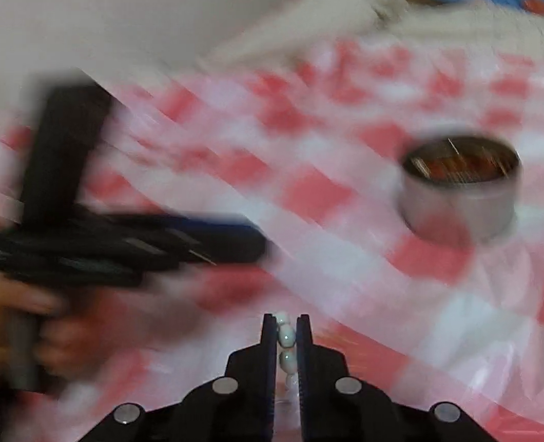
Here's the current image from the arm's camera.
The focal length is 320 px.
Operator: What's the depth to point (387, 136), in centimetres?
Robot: Point (387, 136) sits about 30.0 centimetres away.
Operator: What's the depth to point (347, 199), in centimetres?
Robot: Point (347, 199) sits about 25.4 centimetres away.
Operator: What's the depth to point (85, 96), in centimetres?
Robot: Point (85, 96) sits about 14.1 centimetres away.
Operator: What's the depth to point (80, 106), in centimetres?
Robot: Point (80, 106) sits about 13.9 centimetres away.
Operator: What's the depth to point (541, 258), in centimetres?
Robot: Point (541, 258) sits about 14.3 centimetres away.
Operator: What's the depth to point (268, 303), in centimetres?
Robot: Point (268, 303) sits about 20.4 centimetres away.
